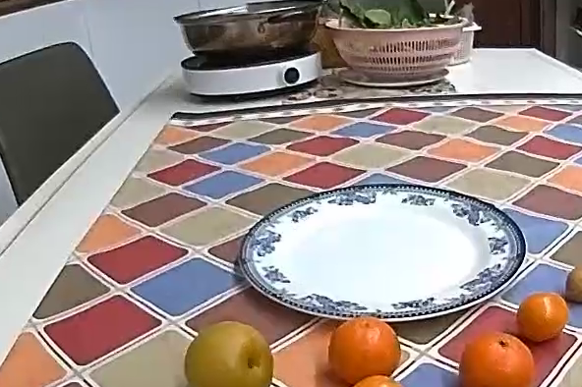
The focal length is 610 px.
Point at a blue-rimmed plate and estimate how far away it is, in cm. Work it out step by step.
Position in the image: (391, 250)
Opposite edges: (241, 252), (525, 252)
Span in the image = 525 - 241 = 284 px
Physical span: about 21.5 cm
Distance from the camera = focal length * physical span / span in the image = 610 * 21.5 / 284 = 46.2 cm
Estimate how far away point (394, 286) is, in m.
0.419
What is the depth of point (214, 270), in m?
0.472
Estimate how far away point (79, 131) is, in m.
1.067
